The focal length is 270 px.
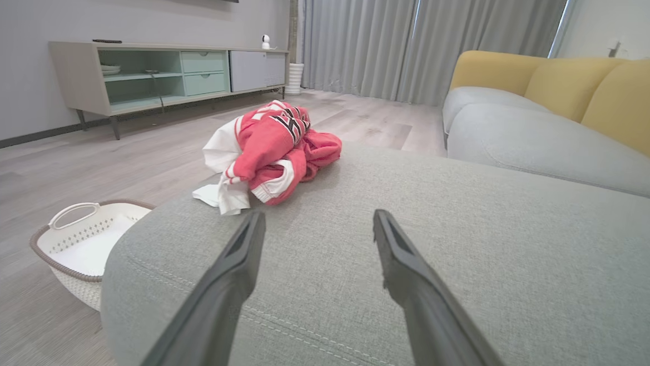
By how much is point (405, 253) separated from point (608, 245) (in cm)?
35.8

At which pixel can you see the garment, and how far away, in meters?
(268, 151), 0.297 meters

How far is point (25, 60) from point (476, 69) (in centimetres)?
326.0

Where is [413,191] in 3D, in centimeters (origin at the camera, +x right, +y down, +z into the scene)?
(12.2, 1.1, 37.7)

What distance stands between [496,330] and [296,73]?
11.241ft

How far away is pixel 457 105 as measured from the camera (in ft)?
5.99

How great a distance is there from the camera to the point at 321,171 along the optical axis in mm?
416

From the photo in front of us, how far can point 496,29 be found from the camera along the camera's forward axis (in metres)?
3.07

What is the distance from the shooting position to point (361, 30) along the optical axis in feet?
11.76

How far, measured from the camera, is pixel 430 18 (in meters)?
3.26

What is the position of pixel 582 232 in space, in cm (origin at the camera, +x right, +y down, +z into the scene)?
(30.0, 5.7, 30.9)

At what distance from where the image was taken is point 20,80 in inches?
51.98

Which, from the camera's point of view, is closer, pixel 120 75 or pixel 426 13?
pixel 120 75

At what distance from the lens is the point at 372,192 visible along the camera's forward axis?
0.37 meters

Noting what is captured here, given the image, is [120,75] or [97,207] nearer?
[97,207]

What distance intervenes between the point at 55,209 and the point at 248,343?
1101mm

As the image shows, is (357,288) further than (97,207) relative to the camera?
No

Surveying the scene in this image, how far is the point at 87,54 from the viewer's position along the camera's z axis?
1.31 m
